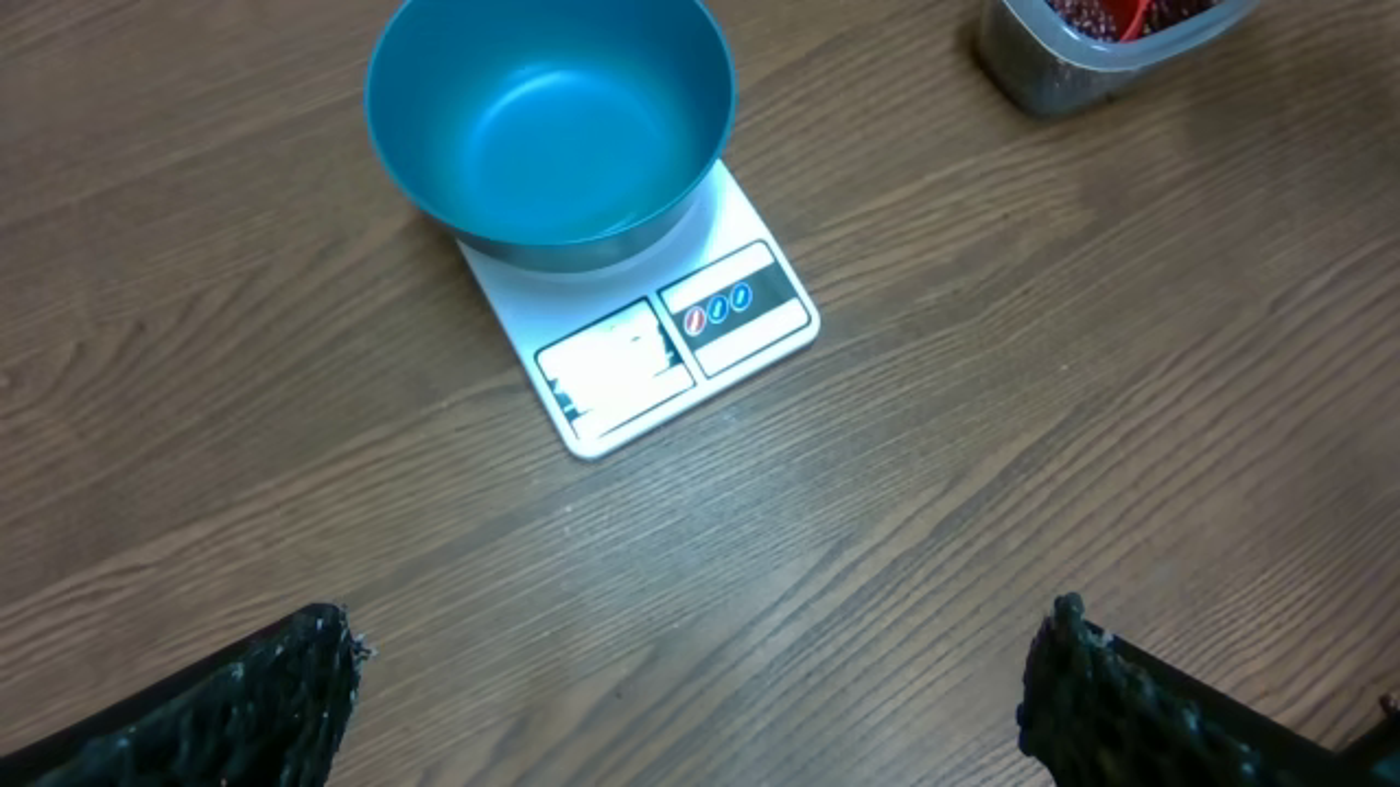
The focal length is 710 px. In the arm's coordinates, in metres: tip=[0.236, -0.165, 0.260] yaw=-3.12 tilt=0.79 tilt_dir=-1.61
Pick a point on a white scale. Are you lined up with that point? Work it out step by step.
White scale: at (639, 335)
Going straight down, the gripper lands at: (667, 640)
Error right in the image ~ -0.018 m
Error up in the image ~ 0.152 m
Image right, in the arm's axes = (cos(yaw), sin(yaw)) = (cos(-3.12), sin(-3.12)) = (-1.000, -0.022)
Image up, in the arm's axes = (-sin(yaw), cos(yaw)) = (0.022, -1.000)
Move = error right * image right + error up * image up = -0.018 * (-1.000, -0.022) + 0.152 * (0.022, -1.000) = (0.021, -0.152) m
Goal = tip + move = (0.236, -0.165) + (0.021, -0.152) = (0.257, -0.317) m
Distance to move = sqrt(0.021**2 + (-0.152)**2) = 0.153 m
Lined up (within 0.02 m)? 0.153 >= 0.02, so no
